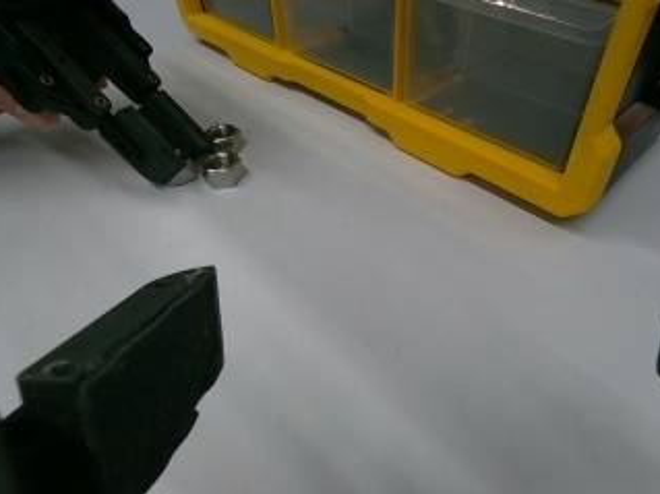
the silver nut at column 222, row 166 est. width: 21 millimeters.
